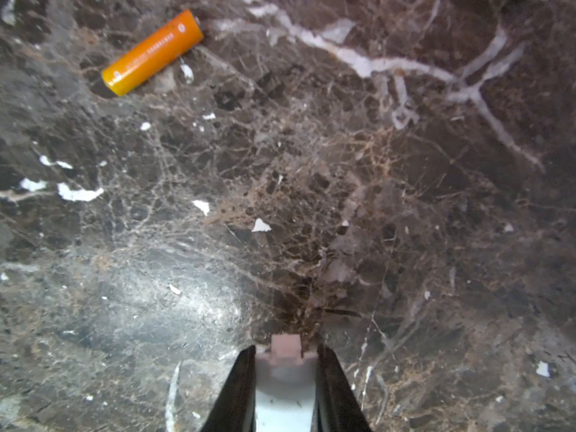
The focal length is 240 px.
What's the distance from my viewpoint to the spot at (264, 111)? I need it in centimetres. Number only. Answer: 10.7
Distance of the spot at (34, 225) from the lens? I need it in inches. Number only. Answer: 4.4
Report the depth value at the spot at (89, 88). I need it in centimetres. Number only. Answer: 10.7
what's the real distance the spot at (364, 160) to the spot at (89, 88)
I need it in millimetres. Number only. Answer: 125
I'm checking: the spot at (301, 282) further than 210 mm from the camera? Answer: no
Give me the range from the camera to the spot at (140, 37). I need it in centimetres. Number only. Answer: 10.5
